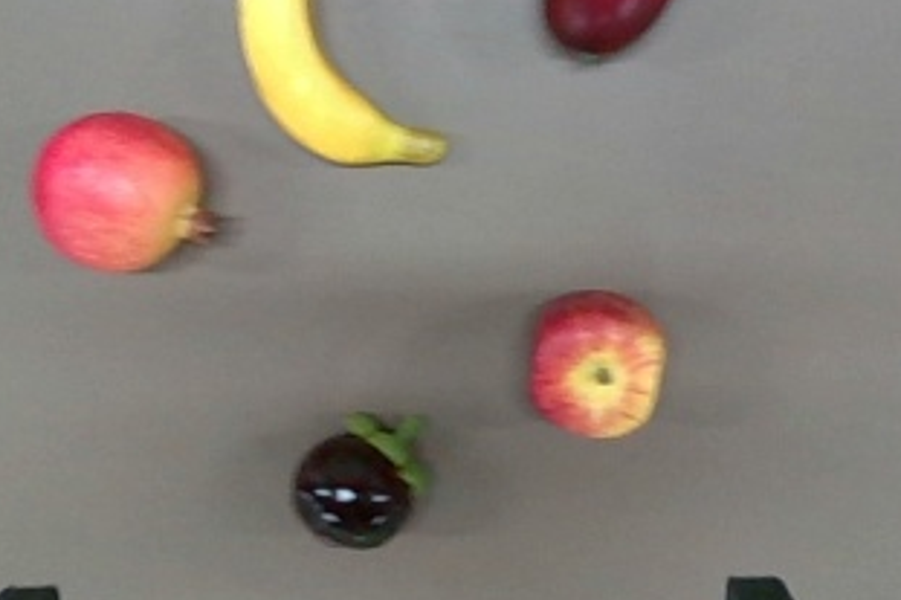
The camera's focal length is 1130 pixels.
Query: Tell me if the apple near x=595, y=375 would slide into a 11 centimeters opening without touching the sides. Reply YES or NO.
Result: YES
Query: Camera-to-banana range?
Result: 54.2 centimeters
